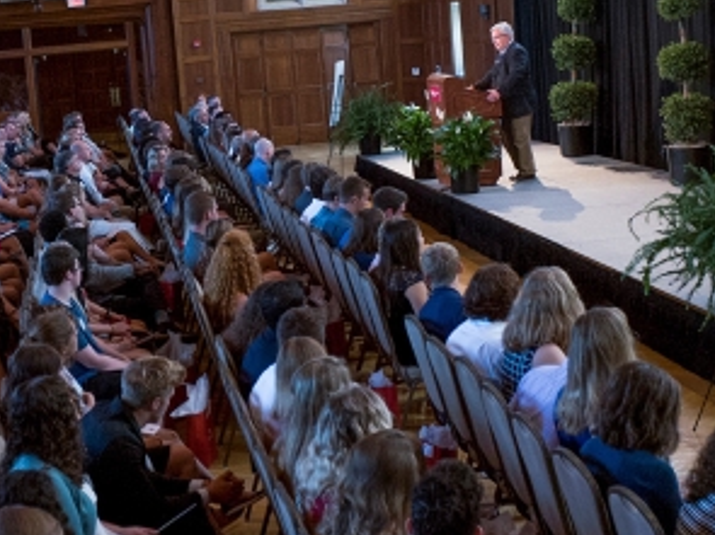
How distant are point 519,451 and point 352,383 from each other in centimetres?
65

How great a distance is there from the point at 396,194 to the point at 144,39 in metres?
13.1

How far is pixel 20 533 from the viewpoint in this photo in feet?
10.2

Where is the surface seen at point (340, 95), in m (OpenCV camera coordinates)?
(-0.25, -2.41, 19.56)

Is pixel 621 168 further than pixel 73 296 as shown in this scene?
Yes

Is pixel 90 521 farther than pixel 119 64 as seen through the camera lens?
No

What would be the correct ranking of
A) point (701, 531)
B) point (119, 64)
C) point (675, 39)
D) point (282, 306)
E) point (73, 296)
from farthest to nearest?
point (119, 64), point (675, 39), point (73, 296), point (282, 306), point (701, 531)

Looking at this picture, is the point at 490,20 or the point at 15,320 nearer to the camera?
the point at 15,320

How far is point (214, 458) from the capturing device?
21.8ft

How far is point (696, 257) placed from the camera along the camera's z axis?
7.11m

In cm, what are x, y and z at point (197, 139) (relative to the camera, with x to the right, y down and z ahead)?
(-191, -153, 1653)

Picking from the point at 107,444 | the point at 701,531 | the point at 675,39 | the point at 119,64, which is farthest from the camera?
the point at 119,64

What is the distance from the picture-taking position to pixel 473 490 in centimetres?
319

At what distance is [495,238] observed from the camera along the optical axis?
437 inches

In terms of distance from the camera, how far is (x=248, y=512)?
5867 millimetres

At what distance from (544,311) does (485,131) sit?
24.8ft

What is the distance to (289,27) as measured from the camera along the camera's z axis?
2086 cm

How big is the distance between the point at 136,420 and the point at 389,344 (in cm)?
215

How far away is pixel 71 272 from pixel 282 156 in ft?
15.8

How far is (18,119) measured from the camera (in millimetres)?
17091

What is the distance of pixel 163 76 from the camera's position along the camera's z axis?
20.8 meters

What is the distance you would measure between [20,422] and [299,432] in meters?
0.86

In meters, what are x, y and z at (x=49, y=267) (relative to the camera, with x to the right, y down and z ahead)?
(-1.42, 0.00, 6.34)
